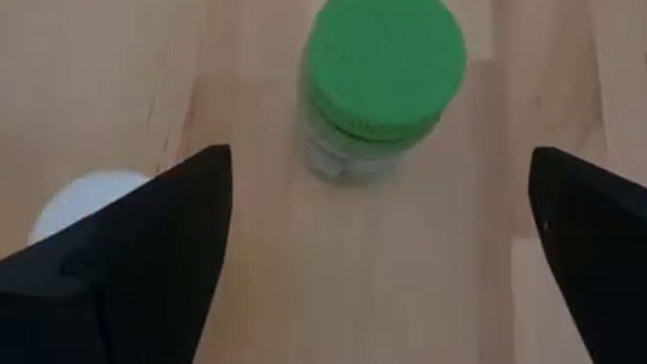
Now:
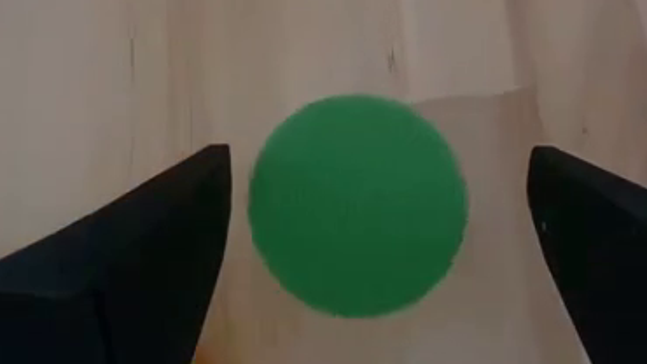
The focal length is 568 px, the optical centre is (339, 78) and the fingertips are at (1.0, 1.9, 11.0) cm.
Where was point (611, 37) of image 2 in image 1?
[569, 34]
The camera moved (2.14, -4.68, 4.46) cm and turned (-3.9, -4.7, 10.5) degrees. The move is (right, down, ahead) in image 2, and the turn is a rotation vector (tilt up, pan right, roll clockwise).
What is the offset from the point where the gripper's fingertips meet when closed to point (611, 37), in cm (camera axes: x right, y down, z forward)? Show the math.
Same point in image 1: (569, 34)
Lens distortion: small
Without the rotation = (569, 34) rotated by (3.9, 4.7, -10.5) degrees = (611, -55)
Shift in y = -55 − 37 = -92 px
Pixels from centre = -55 − 78 = -133 px
Depth = (focal length × move down − pixels from centre × move ahead) ÷ shift = (568 × (-4.68) − (-133) × 4.46) ÷ (-92) = (-2658.24 − (-593.18)) ÷ (-92) = -2065.06 ÷ (-92) = 22.4 cm
Right of the camera = (x − centre x) × depth ÷ focal length = (611 − 339) × 22.4 ÷ 568 = 10.7 cm
Down from the camera = (y − centre y) × depth ÷ focal length = (37 − 78) × 22.4 ÷ 568 = -1.6 cm
Offset = (right, down, depth) − fingertips = (10.7, -1.6, 22.4) − (1.0, 1.9, 11.0) = (9.7, -3.5, 11.4) cm
Between the fingers? no
